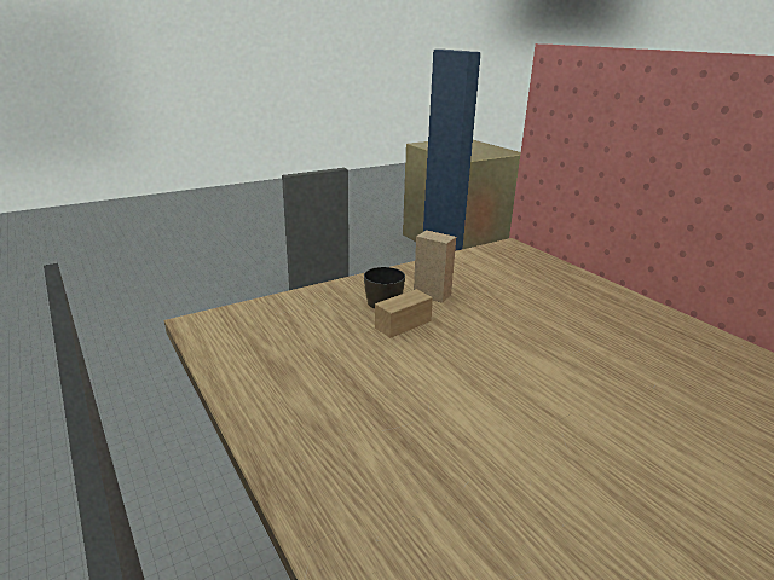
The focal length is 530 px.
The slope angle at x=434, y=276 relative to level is 90 degrees.
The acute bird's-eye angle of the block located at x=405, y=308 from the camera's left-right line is 39 degrees.
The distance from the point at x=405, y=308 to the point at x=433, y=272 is 5.6 inches.
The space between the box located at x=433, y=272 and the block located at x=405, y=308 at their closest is 2.6 inches.
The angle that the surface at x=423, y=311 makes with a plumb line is 0 degrees.
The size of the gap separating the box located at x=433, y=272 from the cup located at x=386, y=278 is 1.2 inches.
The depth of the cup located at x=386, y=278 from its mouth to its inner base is 2.2 inches.
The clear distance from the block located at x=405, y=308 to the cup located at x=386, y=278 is 1.1 inches.
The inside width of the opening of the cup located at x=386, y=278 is 3.0 inches.
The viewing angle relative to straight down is 64 degrees.
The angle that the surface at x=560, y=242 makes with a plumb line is 0 degrees.
